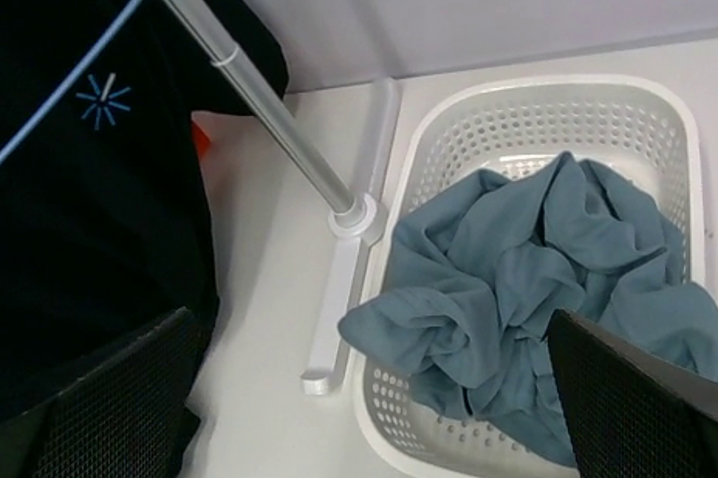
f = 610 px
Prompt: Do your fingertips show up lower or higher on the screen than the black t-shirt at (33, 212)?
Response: Lower.

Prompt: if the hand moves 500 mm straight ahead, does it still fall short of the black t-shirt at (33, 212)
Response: No.

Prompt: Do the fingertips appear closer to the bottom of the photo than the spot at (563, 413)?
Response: No.

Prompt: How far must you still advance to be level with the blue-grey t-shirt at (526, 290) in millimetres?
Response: 159 mm.

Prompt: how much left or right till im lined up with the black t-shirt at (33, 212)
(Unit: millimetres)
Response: Left 258 mm.

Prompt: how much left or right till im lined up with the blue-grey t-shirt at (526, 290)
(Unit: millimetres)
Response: Right 104 mm.

